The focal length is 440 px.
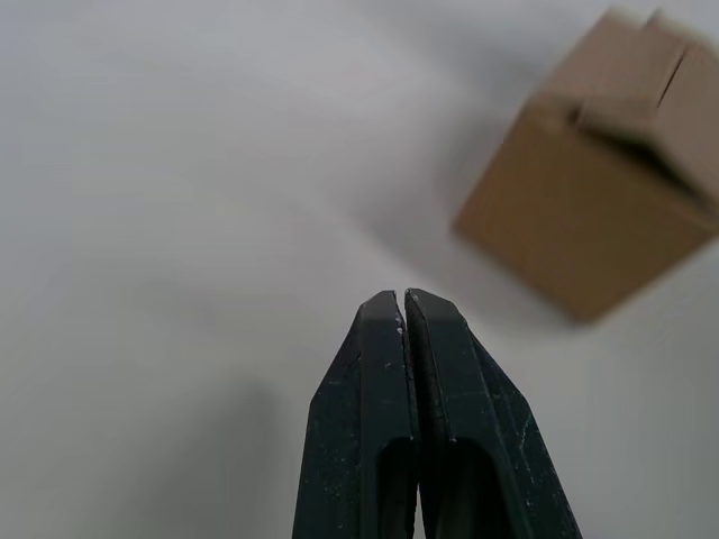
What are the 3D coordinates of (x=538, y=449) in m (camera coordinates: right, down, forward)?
(0.023, 0.024, 0.057)

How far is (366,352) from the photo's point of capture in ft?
0.23

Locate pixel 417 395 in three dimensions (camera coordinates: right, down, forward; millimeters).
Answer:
(9, 19, 67)

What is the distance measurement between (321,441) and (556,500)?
0.099 feet

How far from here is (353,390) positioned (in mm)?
65

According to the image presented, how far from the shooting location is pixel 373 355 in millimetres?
69

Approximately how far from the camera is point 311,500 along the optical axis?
0.05m

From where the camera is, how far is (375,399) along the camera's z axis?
6.2 cm

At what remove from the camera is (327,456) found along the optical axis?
0.06 m

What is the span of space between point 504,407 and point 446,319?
17 millimetres

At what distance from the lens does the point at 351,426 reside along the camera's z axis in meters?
0.06

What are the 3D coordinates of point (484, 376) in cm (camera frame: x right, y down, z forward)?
(1.8, 1.6, 6.4)

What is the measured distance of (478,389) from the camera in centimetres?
6.2

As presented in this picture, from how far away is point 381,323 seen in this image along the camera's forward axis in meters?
0.07
